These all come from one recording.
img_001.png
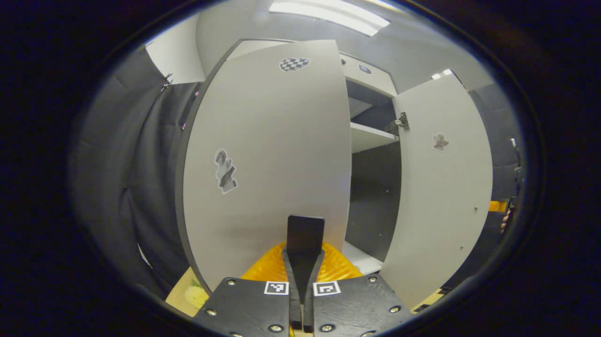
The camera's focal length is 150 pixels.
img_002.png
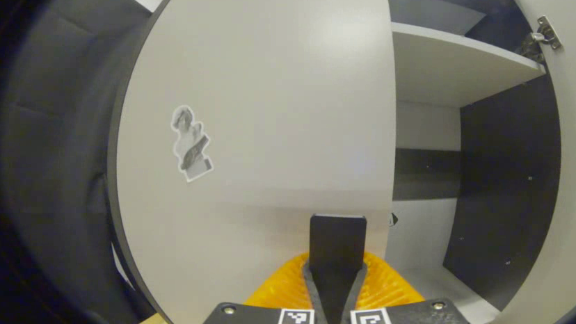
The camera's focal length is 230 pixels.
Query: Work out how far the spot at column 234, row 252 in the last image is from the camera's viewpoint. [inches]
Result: 6.7 inches.
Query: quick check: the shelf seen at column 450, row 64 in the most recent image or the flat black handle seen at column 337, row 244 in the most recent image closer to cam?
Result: The flat black handle.
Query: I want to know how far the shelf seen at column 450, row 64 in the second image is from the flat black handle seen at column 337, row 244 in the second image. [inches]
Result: 10.7 inches.
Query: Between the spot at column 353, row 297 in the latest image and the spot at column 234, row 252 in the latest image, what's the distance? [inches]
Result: 4.5 inches.
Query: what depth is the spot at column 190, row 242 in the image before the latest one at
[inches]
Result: 5.5 inches.
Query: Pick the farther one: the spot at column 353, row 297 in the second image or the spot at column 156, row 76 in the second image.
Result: The spot at column 156, row 76 in the second image.
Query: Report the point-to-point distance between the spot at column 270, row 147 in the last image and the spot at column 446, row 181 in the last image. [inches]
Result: 16.3 inches.
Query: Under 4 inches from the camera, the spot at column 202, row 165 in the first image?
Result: No.
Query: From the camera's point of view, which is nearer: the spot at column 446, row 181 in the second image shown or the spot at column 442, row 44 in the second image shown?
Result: The spot at column 442, row 44 in the second image shown.
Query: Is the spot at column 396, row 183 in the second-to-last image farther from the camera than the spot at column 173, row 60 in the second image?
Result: Yes.
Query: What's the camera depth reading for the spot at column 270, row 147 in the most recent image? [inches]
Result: 6.3 inches.
